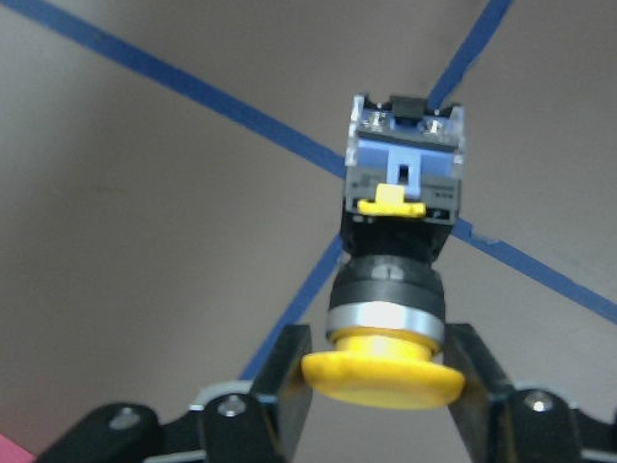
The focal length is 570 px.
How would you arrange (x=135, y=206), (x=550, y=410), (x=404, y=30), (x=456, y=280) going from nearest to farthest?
1. (x=550, y=410)
2. (x=404, y=30)
3. (x=135, y=206)
4. (x=456, y=280)

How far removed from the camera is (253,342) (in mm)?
304

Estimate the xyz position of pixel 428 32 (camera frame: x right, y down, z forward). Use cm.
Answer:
(5.3, -8.8, 24.9)

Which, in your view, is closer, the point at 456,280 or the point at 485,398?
the point at 485,398

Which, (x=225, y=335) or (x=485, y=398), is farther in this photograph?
(x=225, y=335)

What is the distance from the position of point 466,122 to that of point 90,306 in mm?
204

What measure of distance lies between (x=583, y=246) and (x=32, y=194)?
0.890 ft

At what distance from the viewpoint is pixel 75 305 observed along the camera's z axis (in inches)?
11.44

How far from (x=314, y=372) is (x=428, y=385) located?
0.026m

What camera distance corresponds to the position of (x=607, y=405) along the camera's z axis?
0.333m

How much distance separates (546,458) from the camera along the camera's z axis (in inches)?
3.38

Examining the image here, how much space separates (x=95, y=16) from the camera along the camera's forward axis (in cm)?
24.2

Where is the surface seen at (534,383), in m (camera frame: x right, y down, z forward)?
(0.128, 0.087, 0.323)

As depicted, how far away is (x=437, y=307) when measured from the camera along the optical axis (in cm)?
13.9

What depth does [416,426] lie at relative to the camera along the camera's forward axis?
1.085ft

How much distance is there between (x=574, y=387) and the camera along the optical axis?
1.071 ft

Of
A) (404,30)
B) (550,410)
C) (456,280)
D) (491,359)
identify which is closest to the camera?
(550,410)

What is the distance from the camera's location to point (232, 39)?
247 millimetres

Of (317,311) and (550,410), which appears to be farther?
(317,311)

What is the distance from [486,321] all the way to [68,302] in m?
0.215

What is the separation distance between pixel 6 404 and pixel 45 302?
66 mm

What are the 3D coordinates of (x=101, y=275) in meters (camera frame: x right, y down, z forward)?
(-0.101, 0.021, 0.285)

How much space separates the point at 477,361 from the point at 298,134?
0.159 m
